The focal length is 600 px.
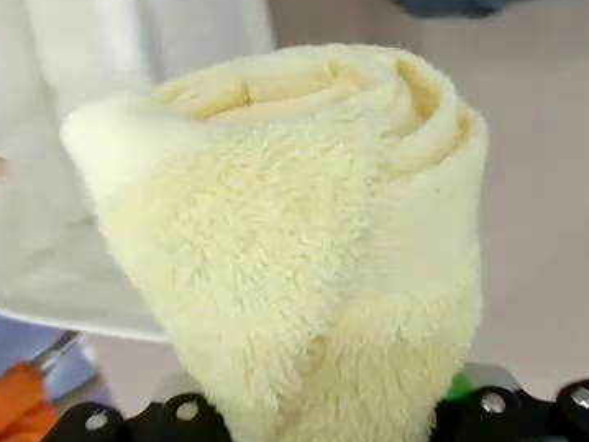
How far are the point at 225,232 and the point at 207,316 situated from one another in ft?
0.053

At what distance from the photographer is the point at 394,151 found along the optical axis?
0.103 meters

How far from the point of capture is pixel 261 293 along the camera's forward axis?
103mm

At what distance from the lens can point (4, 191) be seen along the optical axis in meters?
0.426

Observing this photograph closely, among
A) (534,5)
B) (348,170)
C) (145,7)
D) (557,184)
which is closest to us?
(348,170)

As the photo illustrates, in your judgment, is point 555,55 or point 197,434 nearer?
point 197,434

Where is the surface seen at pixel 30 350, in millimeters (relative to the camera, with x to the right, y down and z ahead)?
(-860, 434, 1790)

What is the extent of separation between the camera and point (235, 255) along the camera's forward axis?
0.102 meters

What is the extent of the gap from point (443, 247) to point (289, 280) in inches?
1.18

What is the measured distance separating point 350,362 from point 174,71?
0.205 metres

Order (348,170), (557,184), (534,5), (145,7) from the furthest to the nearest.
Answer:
(557,184) → (534,5) → (145,7) → (348,170)

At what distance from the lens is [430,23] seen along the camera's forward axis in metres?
0.340

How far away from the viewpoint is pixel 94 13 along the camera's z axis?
0.415m

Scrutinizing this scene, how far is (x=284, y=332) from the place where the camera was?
10.4 centimetres

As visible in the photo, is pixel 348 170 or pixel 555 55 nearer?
pixel 348 170

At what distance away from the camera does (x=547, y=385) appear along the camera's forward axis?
428 mm

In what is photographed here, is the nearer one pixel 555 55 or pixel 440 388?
pixel 440 388

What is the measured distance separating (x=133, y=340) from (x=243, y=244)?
507mm

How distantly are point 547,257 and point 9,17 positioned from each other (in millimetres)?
443

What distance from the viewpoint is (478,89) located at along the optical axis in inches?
13.68

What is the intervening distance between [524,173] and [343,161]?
0.297 meters

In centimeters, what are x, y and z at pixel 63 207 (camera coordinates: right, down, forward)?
(-19.9, -0.9, 48.7)

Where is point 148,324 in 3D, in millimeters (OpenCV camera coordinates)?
(-90, 64, 357)
